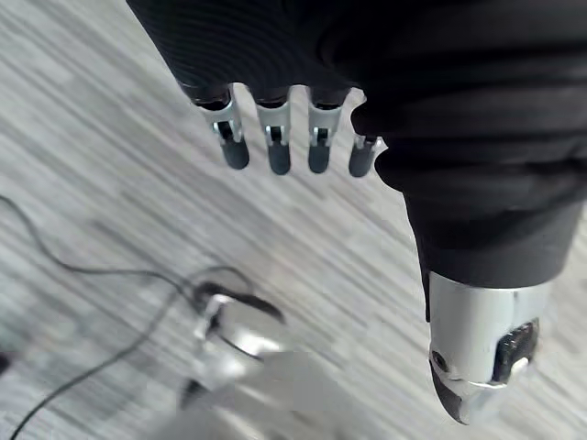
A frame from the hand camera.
<question>Find the depth of pixel (371,324).
A: 1102 mm
B: 604 mm
C: 182 mm
D: 331 mm</question>
<answer>B</answer>
<question>Which is farther out, pixel (413,104) or pixel (436,342)?
A: pixel (436,342)
B: pixel (413,104)</question>
<answer>A</answer>
<question>Report the depth value at pixel (479,248).
A: 98 mm
B: 63 mm</question>
<answer>A</answer>
<question>Could you estimate how far pixel (456,162) is from the camera?
A: 151 mm
B: 283 mm
C: 529 mm
D: 81 mm</question>
<answer>D</answer>
